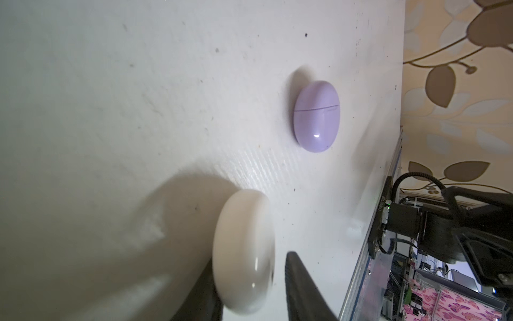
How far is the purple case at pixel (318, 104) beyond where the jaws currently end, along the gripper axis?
Around 0.060 metres
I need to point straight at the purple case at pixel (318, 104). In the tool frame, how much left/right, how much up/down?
Right by 0.041 metres, up by 0.065 metres
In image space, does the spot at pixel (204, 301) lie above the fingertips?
No
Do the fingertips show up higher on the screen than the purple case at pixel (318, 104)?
No
